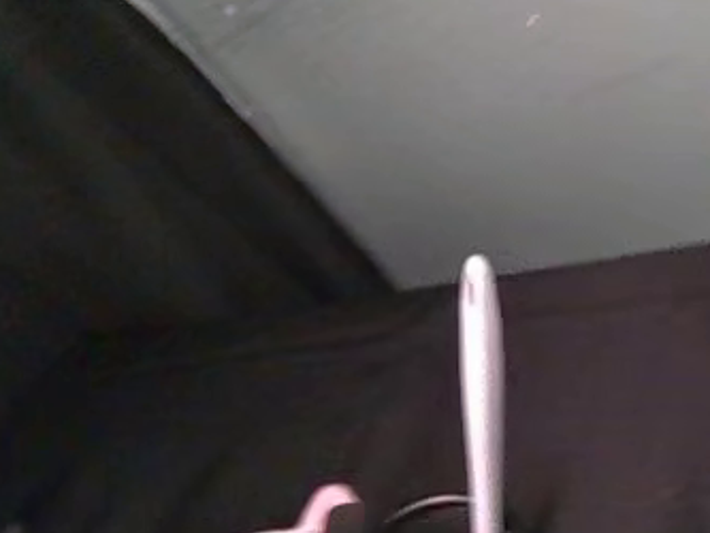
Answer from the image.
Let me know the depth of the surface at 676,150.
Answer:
The camera's distance to the surface at 676,150 comes out to 0.781 meters.
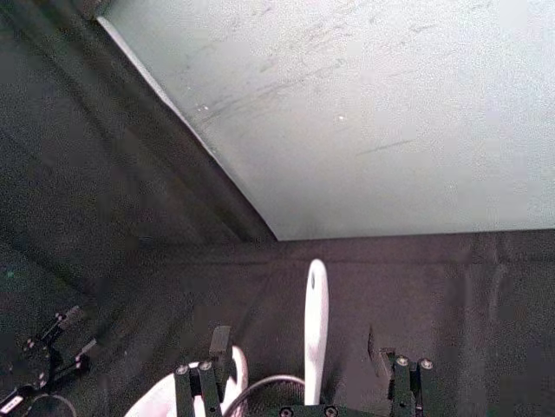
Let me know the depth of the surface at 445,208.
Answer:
The camera's distance to the surface at 445,208 comes out to 0.724 meters.
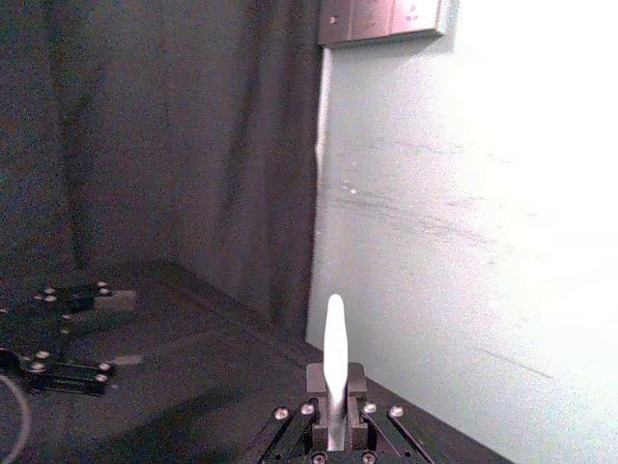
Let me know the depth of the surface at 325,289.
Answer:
The camera's distance to the surface at 325,289 comes out to 0.898 meters.
